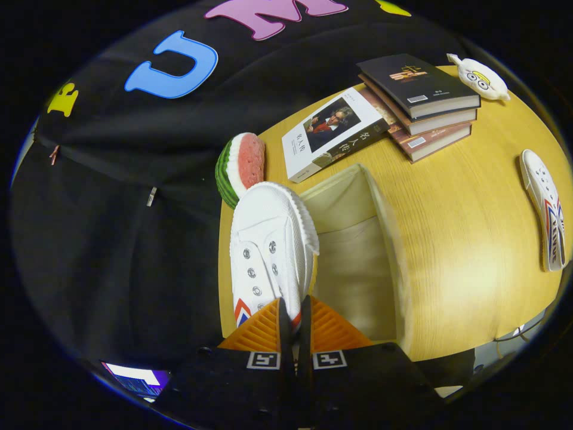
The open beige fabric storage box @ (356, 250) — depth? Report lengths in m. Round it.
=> 0.33 metres.
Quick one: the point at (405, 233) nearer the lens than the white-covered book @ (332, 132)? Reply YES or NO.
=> YES.
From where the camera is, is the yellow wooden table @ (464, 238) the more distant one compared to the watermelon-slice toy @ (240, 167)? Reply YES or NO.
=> NO.
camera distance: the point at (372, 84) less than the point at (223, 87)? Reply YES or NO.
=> YES.
